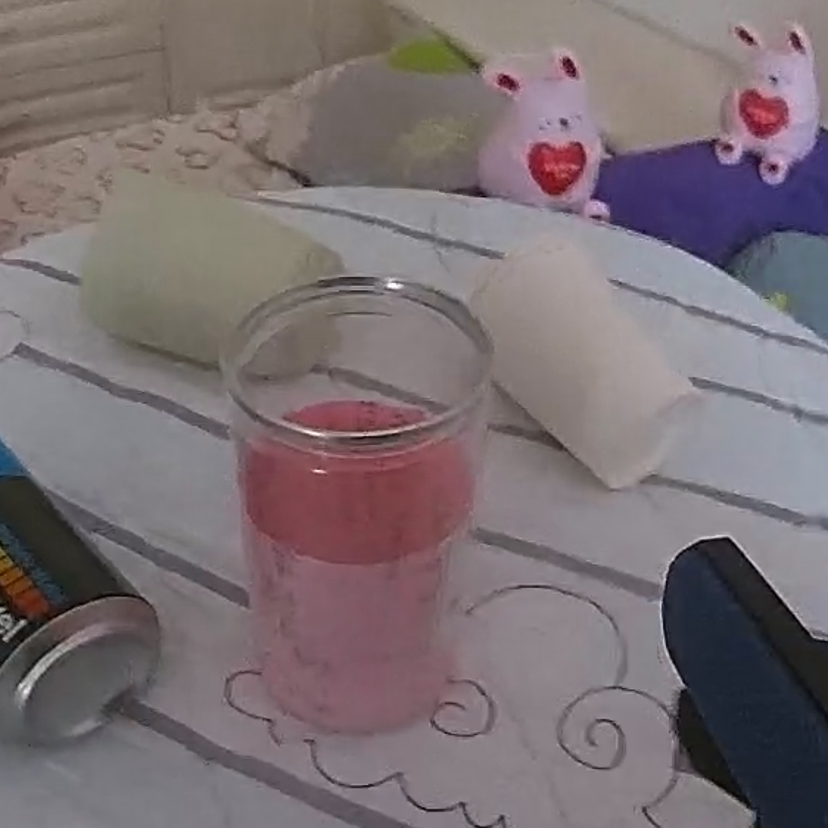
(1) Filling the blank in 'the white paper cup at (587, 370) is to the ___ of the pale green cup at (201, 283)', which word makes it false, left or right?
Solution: Left
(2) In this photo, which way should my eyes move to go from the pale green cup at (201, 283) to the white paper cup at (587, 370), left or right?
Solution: Right
